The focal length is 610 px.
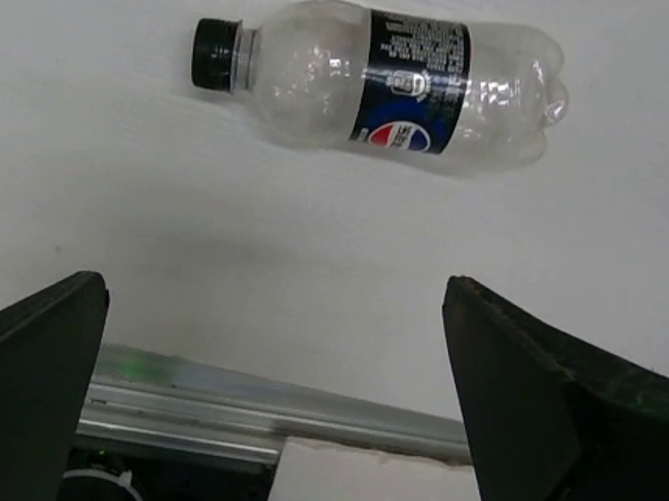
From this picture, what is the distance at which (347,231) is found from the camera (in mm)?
321

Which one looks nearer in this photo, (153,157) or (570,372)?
(570,372)

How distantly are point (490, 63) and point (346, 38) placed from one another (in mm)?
59

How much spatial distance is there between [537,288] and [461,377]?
0.22m

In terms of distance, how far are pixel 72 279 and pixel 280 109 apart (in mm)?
145

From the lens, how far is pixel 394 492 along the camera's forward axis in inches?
15.00

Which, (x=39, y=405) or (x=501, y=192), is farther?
(x=501, y=192)

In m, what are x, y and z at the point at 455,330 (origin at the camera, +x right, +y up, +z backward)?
(0.027, -0.018, -0.142)

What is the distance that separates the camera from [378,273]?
1.090 feet

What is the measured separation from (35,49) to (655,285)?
0.35 m

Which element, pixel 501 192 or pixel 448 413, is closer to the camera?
pixel 501 192

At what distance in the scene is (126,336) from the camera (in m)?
0.33

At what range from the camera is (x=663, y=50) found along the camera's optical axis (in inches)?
12.07

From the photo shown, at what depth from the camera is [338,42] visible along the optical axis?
239 millimetres

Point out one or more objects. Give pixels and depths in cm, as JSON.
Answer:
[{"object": "metal rail", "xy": [165, 395], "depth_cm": 35.7}]

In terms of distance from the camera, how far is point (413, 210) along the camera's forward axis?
0.32 m

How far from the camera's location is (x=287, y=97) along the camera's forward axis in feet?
0.83

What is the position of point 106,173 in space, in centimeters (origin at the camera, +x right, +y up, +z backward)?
(-11.3, 3.8, -29.5)
